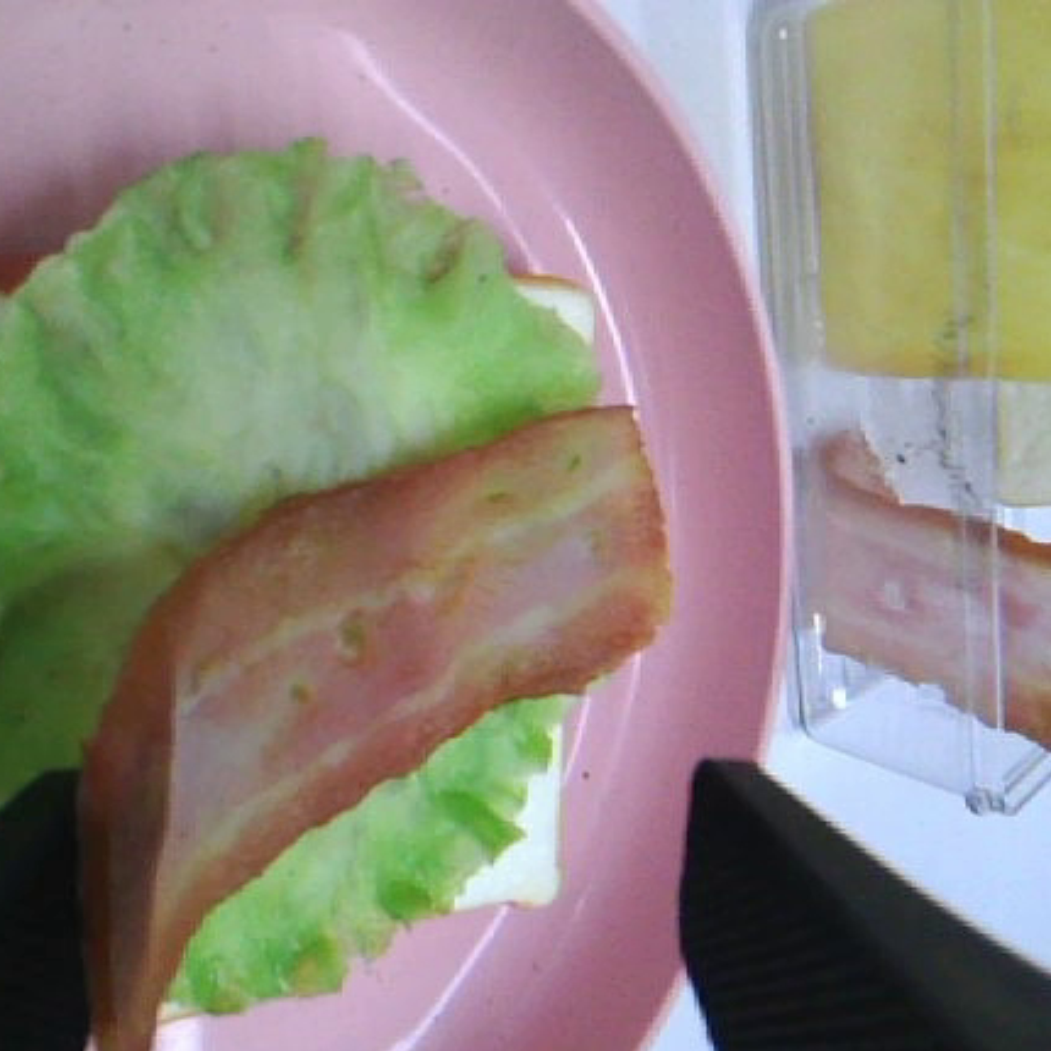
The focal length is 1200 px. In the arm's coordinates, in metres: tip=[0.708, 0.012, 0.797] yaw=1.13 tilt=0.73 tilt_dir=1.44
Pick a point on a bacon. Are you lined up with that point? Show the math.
Bacon: at (375, 646)
Going straight down, the gripper lands at: (210, 761)
Error right in the picture ≈ 0.028 m
Error up in the picture ≈ 0.010 m
Picture right, in the arm's axes = (cos(yaw), sin(yaw)) = (cos(1.13), sin(1.13)) = (0.427, 0.904)
Picture up, in the arm's axes = (-sin(yaw), cos(yaw)) = (-0.904, 0.427)
Move = error right · picture right + error up · picture up = 0.028 · (0.427, 0.904) + 0.010 · (-0.904, 0.427) = (0.003, 0.030) m
New position = tip + move = (0.708, 0.012) + (0.003, 0.030) = (0.711, 0.042) m
Length of the move = √(0.003² + 0.030²) = 0.030 m
Lined up (within 0.02 m)? 0.030 ≥ 0.02, so no
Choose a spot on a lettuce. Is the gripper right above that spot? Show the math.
Lettuce: at (228, 367)
Going straight down, the gripper lands at: (210, 761)
Error right in the picture ≈ 0.010 m
Error up in the picture ≈ 0.047 m
Picture right, in the arm's axes = (cos(yaw), sin(yaw)) = (cos(1.13), sin(1.13)) = (0.427, 0.904)
Picture up, in the arm's axes = (-sin(yaw), cos(yaw)) = (-0.904, 0.427)
Move = error right · picture right + error up · picture up = 0.010 · (0.427, 0.904) + 0.047 · (-0.904, 0.427) = (-0.038, 0.029) m
New position = tip + move = (0.708, 0.012) + (-0.038, 0.029) = (0.670, 0.041) m
Length of the move = √((-0.038)² + 0.029²) = 0.048 m
Lined up (within 0.02 m)? 0.048 ≥ 0.02, so no
